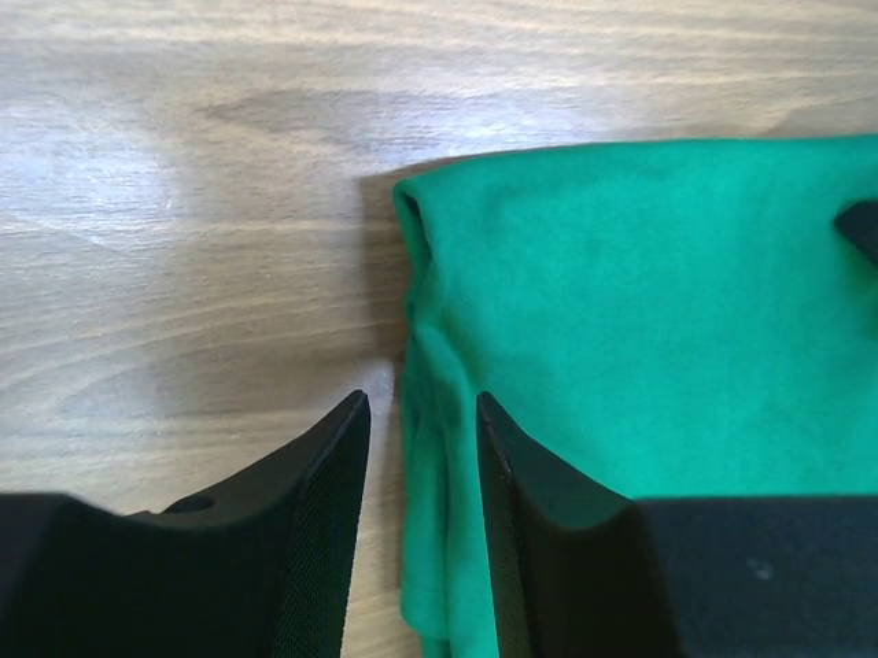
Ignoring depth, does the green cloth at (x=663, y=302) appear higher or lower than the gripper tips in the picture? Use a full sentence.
In the picture, the green cloth at (x=663, y=302) appears higher than the gripper tips.
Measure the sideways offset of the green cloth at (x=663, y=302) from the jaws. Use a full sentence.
The left-right offset of the green cloth at (x=663, y=302) with respect to the end effector is 8.7 cm right.
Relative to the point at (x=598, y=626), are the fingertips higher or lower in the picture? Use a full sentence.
In the picture, the fingertips appear higher than the point at (x=598, y=626).
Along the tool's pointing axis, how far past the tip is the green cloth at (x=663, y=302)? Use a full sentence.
The gripper's remaining advance to be level with the green cloth at (x=663, y=302) is 5.3 cm.
